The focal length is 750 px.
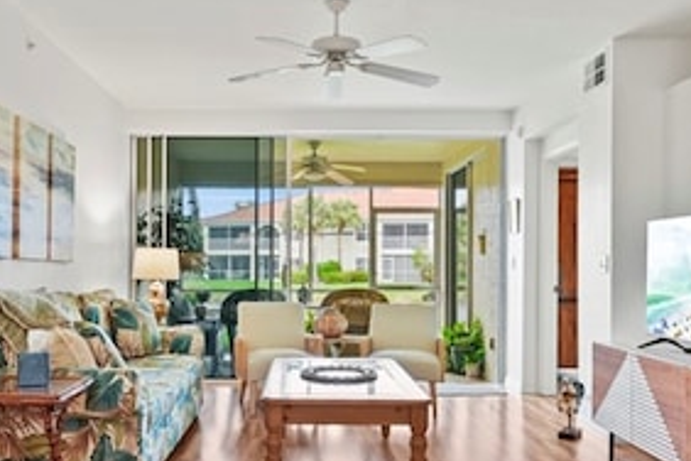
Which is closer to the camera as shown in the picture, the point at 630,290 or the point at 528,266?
the point at 630,290

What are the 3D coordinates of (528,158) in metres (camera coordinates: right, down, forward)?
(1.65, -0.64, 7.07)

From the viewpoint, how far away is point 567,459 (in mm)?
4540

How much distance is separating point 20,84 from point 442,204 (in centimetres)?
594

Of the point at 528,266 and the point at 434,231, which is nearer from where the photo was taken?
the point at 528,266

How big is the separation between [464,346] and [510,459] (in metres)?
3.65

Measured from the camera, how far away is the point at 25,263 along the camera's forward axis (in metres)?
4.60

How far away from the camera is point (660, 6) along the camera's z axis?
458 centimetres

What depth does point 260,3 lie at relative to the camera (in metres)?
4.35

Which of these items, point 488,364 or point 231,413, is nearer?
point 231,413

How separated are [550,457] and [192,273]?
13.5 feet

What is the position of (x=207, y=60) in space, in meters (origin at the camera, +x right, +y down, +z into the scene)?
(-1.02, -1.23, 5.55)

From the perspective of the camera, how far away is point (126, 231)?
723cm

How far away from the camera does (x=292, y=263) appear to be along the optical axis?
24.9ft

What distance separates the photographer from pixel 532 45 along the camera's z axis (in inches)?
209

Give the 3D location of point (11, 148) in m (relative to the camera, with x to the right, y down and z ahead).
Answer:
(-1.96, -0.47, 4.30)

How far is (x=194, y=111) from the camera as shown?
7318mm

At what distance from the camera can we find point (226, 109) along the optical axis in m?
7.27

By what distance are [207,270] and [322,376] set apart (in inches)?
143

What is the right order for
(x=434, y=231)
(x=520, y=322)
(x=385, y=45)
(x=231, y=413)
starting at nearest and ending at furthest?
(x=385, y=45) < (x=231, y=413) < (x=520, y=322) < (x=434, y=231)

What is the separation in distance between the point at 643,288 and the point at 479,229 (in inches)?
131

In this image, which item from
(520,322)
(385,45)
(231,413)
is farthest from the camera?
(520,322)

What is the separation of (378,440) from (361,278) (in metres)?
4.22
